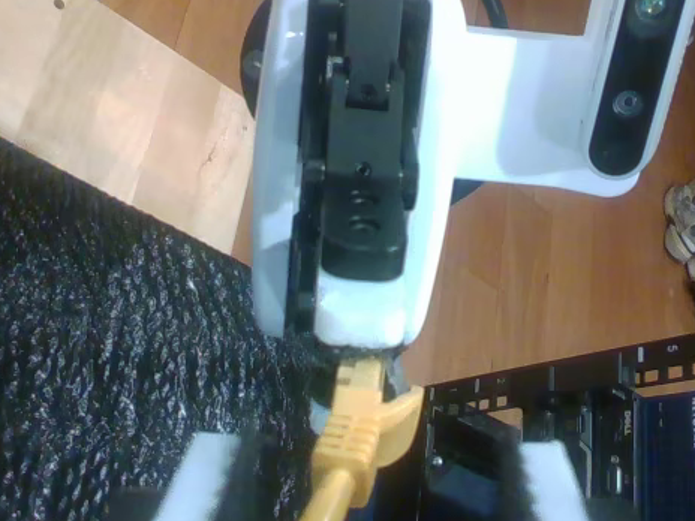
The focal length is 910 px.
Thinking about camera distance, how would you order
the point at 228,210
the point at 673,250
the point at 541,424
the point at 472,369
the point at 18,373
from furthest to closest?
the point at 673,250, the point at 472,369, the point at 228,210, the point at 541,424, the point at 18,373

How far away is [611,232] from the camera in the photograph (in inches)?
98.03

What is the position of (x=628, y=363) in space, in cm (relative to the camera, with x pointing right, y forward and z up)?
(17.4, 56.2, -6.4)

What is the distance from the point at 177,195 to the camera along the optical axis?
67.5cm

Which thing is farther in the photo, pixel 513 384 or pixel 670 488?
pixel 513 384

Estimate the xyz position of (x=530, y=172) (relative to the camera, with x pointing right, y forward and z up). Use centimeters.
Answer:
(5.7, 28.1, 2.7)

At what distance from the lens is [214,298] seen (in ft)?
1.827

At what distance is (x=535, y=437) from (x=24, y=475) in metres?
0.308

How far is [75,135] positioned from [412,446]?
32.7 cm

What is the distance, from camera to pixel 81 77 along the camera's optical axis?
63.8 centimetres

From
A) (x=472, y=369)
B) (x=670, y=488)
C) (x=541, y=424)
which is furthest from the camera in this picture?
(x=472, y=369)

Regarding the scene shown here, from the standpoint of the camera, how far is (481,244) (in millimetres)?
2064

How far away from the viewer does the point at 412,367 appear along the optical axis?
5.961ft

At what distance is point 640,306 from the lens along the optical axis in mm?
2509

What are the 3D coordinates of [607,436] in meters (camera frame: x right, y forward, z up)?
(0.158, 0.551, -0.107)

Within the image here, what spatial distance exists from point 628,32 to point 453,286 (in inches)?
67.47

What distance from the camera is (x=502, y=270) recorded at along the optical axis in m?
2.097

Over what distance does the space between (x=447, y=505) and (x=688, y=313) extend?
2226 millimetres

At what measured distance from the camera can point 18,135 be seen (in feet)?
1.952

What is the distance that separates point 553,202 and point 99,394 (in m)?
1.947

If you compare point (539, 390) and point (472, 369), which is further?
point (472, 369)

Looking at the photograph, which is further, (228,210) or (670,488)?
(228,210)

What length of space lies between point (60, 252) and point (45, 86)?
0.567ft
